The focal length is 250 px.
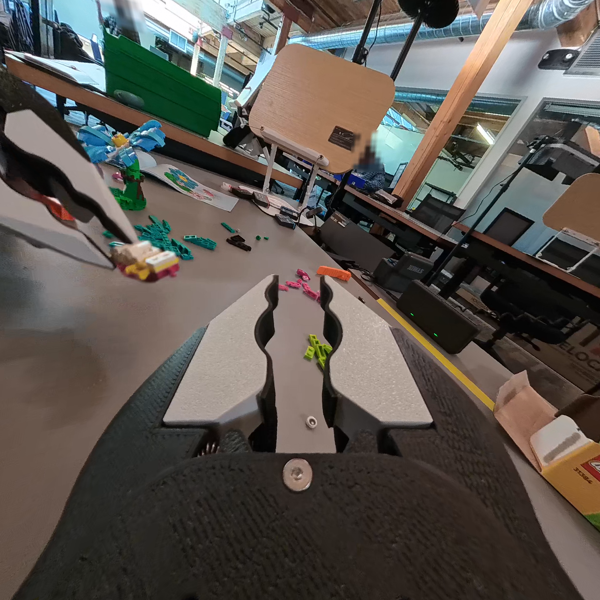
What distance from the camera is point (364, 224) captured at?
3386mm

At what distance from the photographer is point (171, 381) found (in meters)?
0.074

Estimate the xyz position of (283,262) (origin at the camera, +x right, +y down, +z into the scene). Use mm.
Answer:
(-28, -64, 424)

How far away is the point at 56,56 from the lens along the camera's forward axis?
49.83 inches

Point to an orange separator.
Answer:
[334,272]

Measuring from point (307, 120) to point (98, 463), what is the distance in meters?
0.762

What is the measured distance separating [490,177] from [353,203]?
2390mm

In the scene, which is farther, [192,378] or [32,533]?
[32,533]

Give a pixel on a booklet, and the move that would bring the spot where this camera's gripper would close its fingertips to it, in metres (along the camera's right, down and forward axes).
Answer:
(194, 188), offset (-0.231, -0.231, 0.400)

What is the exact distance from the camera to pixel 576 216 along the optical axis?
3.608 feet

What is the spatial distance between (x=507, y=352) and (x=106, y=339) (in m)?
3.324

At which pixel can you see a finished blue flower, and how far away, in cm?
(123, 146), 31.8 cm

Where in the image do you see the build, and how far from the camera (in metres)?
(149,263), 0.155 metres

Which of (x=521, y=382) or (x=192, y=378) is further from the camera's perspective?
(x=521, y=382)

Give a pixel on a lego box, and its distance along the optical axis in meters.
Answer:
(568, 461), 0.229 meters

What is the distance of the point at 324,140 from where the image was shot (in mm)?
624

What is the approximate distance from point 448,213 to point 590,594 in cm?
264.0

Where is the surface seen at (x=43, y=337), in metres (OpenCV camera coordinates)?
(-0.165, 0.024, 0.162)

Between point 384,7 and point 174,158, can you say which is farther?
point 384,7

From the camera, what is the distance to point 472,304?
108.21 inches

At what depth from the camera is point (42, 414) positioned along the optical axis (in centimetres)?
12.9

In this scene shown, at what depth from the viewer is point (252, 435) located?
0.534ft
